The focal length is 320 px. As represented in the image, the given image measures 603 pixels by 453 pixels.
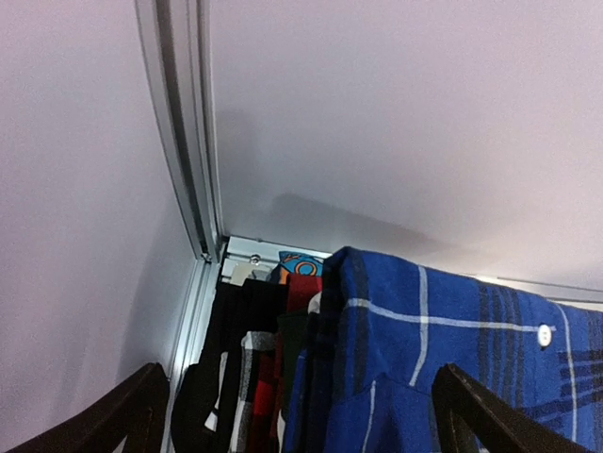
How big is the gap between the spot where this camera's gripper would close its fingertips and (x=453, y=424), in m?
0.05

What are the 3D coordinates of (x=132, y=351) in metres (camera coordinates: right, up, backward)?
(-0.124, -0.097, -0.204)

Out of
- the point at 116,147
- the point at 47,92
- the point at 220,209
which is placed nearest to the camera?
the point at 47,92

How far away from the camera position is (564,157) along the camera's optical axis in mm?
195

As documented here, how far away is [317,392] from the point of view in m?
0.11

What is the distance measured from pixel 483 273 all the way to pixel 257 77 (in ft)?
1.23

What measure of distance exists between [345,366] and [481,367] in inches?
2.93

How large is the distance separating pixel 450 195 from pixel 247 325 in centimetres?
20.1

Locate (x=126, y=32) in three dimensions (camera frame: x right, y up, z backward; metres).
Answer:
(-0.083, 0.091, -0.121)

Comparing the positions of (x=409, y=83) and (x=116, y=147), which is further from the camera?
(x=409, y=83)

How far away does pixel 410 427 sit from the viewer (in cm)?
10.5

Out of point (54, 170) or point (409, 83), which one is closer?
point (54, 170)

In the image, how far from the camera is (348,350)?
10.8cm

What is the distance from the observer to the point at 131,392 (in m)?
0.07

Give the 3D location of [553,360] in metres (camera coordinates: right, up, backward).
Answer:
(0.147, -0.080, -0.133)

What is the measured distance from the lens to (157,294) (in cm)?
25.5

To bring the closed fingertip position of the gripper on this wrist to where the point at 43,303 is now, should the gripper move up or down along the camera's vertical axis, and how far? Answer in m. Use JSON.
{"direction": "up", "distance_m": 0.020}

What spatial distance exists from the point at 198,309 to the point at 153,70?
266mm

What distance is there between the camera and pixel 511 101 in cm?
16.8

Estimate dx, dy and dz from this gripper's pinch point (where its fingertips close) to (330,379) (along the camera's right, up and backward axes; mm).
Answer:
(11, -7, -18)

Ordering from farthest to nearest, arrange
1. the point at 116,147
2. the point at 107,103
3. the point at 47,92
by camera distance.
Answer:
the point at 116,147
the point at 107,103
the point at 47,92

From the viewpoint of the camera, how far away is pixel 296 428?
0.10 m

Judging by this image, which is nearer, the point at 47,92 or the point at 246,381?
the point at 47,92

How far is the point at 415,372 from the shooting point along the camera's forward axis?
11.7 cm

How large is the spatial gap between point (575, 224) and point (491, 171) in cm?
16.1

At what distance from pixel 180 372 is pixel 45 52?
31.4cm

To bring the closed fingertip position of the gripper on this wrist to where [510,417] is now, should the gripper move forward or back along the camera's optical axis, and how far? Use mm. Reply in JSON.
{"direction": "back", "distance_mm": 36}
